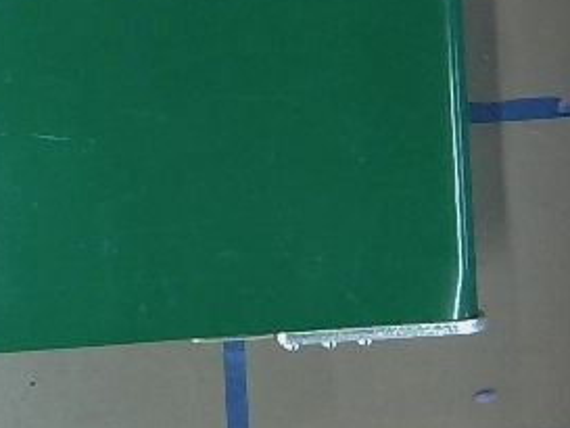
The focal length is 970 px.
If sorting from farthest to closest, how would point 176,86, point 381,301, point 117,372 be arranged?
point 117,372 → point 381,301 → point 176,86

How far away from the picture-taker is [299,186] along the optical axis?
14.87 inches

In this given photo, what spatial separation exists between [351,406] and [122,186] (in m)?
0.17

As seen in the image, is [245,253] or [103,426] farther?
[103,426]

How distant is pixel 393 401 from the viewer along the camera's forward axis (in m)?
0.47

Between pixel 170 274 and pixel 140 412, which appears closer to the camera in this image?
pixel 170 274

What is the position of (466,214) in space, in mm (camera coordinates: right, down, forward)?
(70, -1, 390)

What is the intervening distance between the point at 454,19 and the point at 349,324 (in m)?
0.12

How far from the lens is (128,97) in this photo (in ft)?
1.19

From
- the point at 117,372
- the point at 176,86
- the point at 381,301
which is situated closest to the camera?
the point at 176,86

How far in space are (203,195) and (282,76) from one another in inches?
2.16

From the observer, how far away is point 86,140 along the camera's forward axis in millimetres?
362

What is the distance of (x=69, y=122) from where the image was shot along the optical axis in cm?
36.0

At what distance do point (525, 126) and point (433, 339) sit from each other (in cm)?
10.6

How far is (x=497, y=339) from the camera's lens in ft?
1.55

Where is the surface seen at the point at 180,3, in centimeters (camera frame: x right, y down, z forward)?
(-3.9, -8.0, 35.9)

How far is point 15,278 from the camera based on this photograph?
1.200 feet

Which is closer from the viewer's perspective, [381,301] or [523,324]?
[381,301]

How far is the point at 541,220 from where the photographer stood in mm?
466

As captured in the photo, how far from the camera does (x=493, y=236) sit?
463 mm

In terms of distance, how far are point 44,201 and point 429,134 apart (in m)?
0.15

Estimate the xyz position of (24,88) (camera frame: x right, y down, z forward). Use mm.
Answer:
(-99, -47, 355)

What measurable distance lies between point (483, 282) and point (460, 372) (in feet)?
0.14
